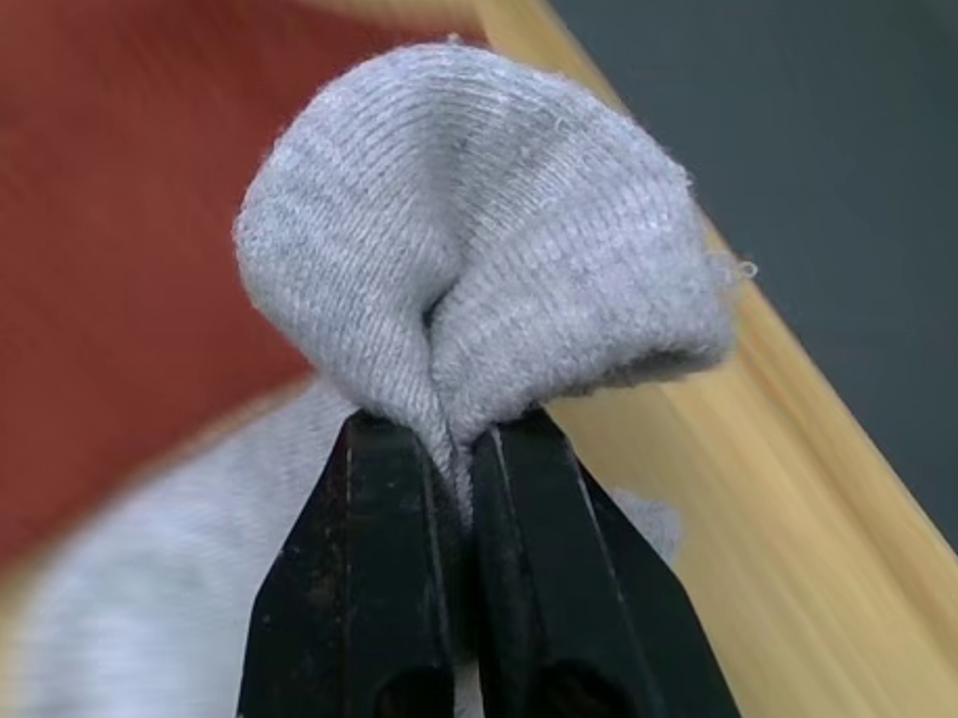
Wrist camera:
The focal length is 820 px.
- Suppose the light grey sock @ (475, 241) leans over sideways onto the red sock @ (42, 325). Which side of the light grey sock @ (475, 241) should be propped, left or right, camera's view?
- Left
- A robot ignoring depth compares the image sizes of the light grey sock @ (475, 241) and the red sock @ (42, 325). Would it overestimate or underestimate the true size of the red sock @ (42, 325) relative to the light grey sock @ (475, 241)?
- Underestimate
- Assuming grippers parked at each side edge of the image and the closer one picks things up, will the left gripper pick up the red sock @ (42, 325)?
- Yes
